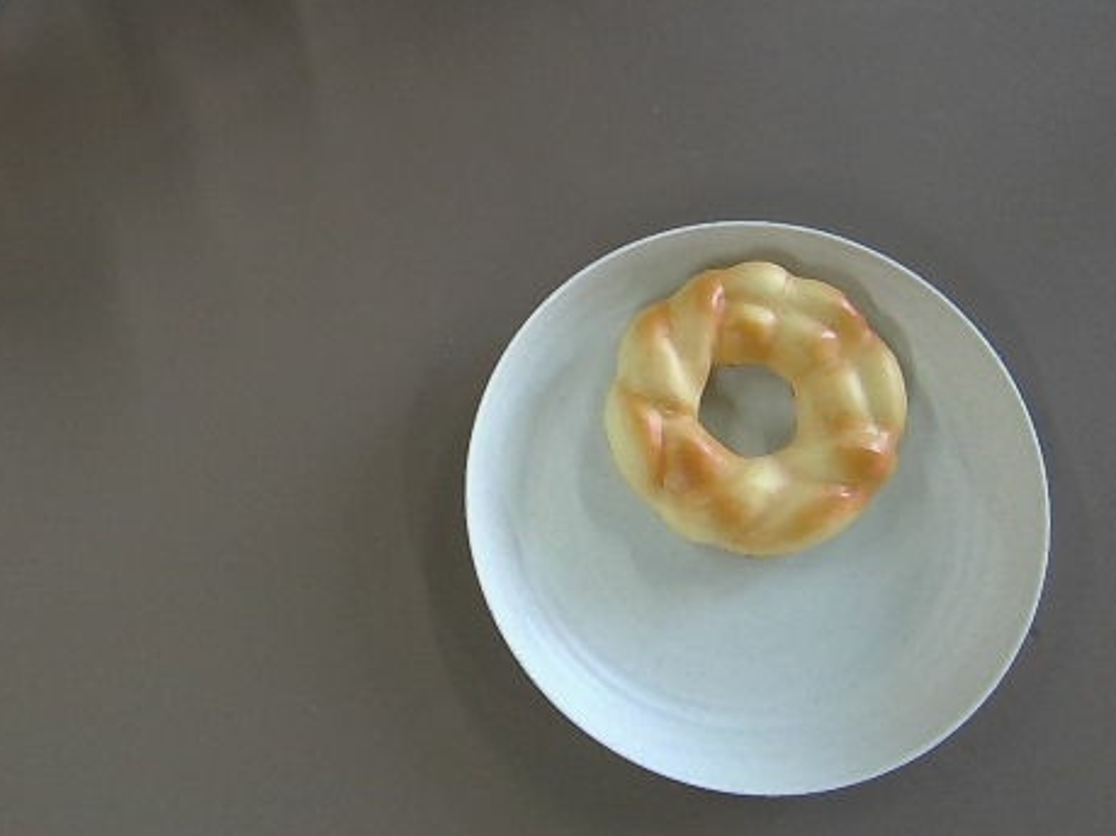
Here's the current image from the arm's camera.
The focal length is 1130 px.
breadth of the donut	10.1 centimeters
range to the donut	40.6 centimeters
